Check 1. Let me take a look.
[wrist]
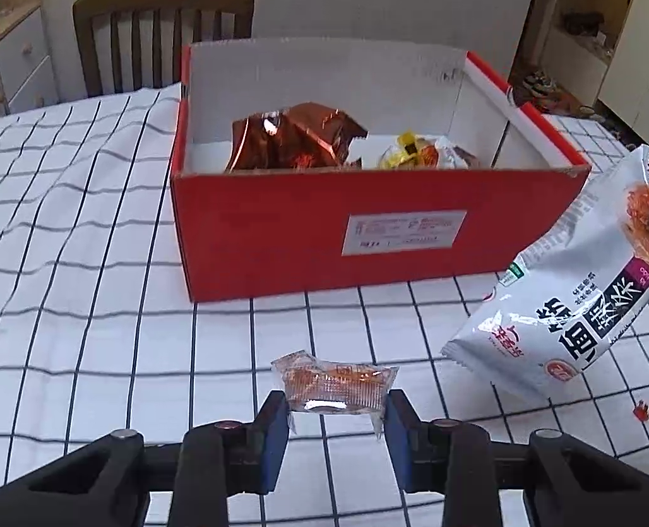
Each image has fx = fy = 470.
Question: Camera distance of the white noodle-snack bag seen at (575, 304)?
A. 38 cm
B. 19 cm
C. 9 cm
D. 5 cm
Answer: B

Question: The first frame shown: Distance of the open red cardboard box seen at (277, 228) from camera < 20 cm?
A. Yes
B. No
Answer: B

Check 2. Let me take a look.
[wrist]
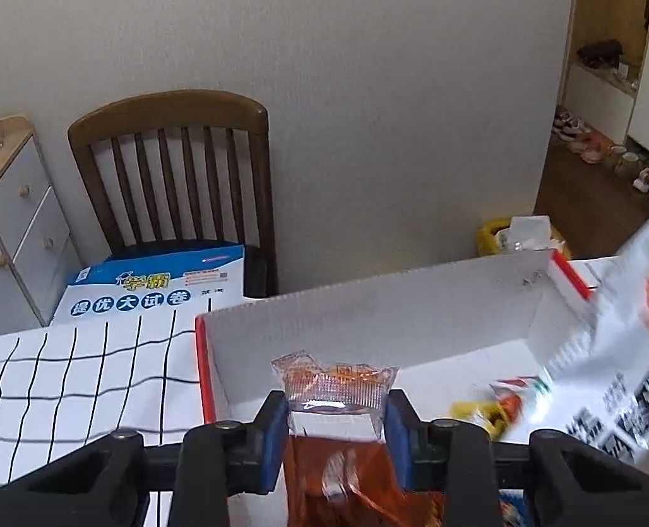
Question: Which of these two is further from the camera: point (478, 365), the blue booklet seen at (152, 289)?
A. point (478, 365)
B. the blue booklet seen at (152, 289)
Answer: B

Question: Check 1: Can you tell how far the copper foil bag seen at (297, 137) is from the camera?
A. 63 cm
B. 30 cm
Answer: B

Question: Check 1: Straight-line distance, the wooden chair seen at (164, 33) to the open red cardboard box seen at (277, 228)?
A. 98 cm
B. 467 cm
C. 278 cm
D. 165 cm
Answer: A

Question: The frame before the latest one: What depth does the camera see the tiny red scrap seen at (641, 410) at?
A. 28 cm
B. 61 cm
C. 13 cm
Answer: A

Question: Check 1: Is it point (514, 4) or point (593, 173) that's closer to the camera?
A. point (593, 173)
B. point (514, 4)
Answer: A

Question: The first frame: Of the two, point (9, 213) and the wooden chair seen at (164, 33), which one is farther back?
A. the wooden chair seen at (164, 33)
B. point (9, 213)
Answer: A

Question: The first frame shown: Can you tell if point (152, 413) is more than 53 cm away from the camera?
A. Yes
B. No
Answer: B

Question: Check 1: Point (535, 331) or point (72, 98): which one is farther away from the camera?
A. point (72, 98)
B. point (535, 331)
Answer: A

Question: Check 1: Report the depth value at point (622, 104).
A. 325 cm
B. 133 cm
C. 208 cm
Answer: C

